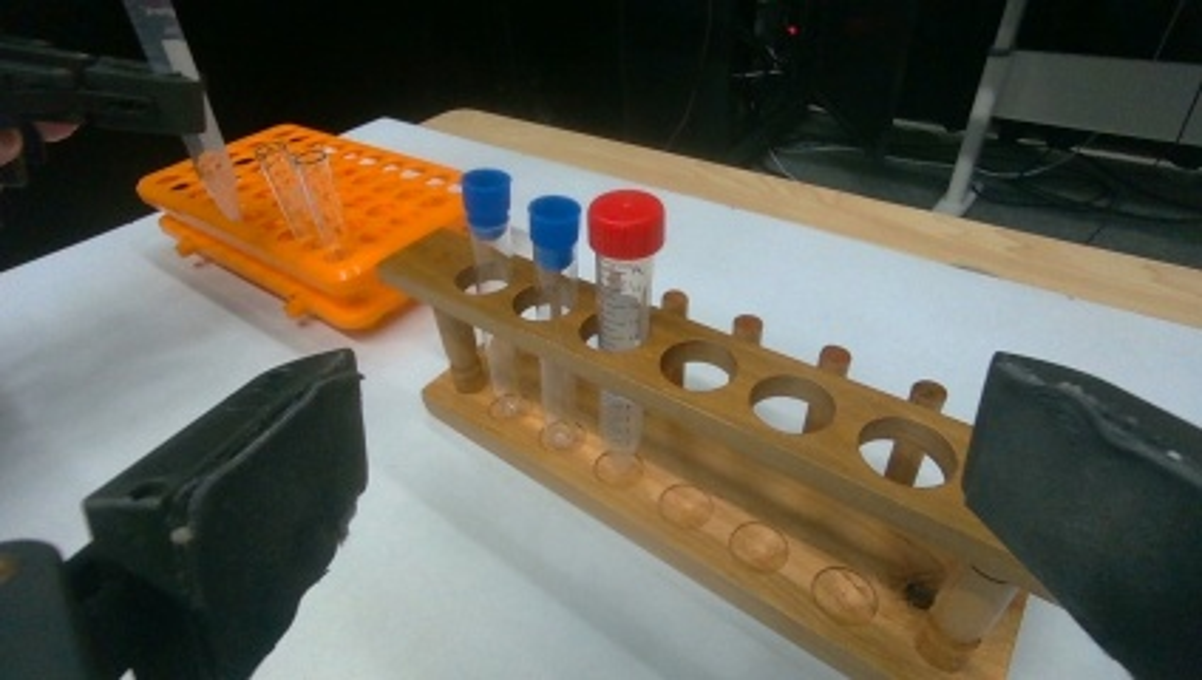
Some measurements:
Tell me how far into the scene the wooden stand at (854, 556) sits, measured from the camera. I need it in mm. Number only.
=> 206
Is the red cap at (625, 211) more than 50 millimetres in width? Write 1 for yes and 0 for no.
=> 0
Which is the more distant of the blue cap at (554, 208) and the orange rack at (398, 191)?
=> orange rack
